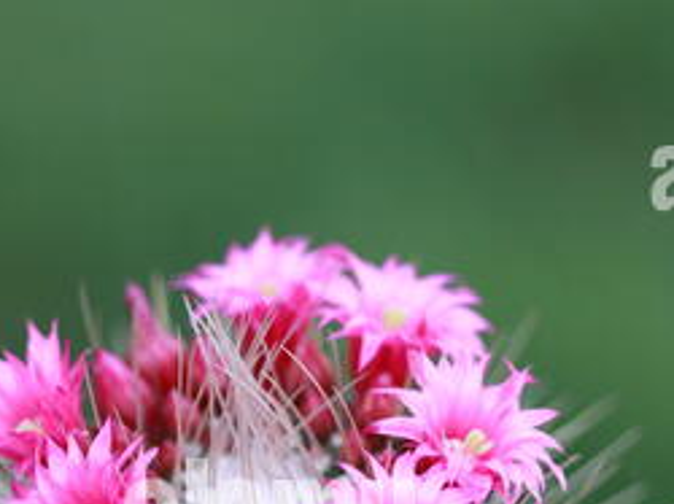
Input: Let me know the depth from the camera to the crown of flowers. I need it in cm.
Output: 29.3
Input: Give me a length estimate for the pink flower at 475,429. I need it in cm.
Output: 2.1
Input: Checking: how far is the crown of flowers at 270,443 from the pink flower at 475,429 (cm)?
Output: 2.5
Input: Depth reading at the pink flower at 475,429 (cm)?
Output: 28.4
